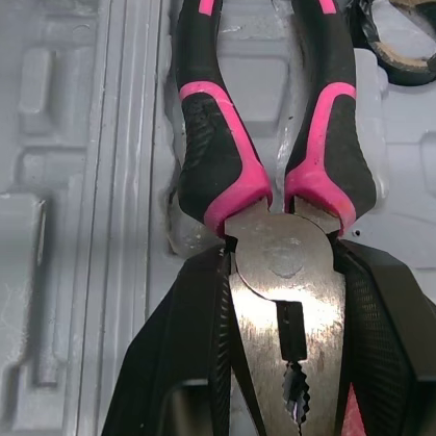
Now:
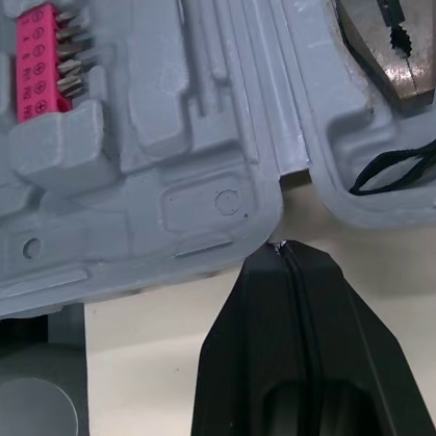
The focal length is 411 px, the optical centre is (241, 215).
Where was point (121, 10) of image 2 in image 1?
out of view
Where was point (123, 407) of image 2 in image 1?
out of view
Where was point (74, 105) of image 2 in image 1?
out of view
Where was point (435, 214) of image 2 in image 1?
out of view
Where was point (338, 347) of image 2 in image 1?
on the gripper
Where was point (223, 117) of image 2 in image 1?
[54, 399]
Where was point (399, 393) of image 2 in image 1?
on the gripper
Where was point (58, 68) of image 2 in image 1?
out of view
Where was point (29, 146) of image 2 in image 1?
out of view
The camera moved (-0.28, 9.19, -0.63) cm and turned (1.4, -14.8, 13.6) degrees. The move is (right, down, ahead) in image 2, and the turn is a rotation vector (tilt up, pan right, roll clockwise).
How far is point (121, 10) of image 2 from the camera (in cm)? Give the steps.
Match in image 1: out of view, so can't triangulate
Depth by eye ~ 15.5 cm
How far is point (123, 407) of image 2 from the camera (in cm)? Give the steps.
Match in image 1: out of view, so can't triangulate
Depth by eye ~ 12.2 cm
